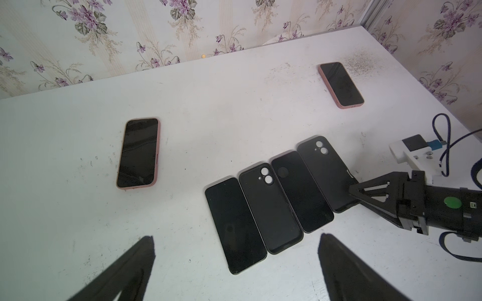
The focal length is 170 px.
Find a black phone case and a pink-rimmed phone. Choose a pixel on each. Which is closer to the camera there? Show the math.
Black phone case: at (280, 230), depth ≈ 31.2 cm
Pink-rimmed phone: at (139, 153), depth ≈ 35.8 cm
Comparison: 31.2 < 35.8
Closer: black phone case
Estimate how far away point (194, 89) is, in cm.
45.1
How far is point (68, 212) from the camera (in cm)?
31.4
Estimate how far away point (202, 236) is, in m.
0.307
